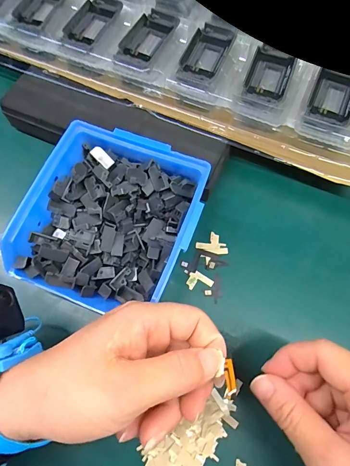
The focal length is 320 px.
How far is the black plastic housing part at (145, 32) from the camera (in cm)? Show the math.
Edge pixels: (164, 14), (130, 56)
Physical span ≈ 5.3 cm
Apparent span = √((164 - 130)² + (56 - 14)²) = 54 px
Distance from the camera = focal length · physical span / apparent span = 320 · 5.3 / 54 = 31.4 cm
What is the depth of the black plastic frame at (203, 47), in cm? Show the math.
Edge pixels: (218, 26), (193, 74)
Physical span ≈ 5.0 cm
Apparent span = √((218 - 193)² + (74 - 26)²) = 54 px
Distance from the camera = focal length · physical span / apparent span = 320 · 5.0 / 54 = 29.6 cm
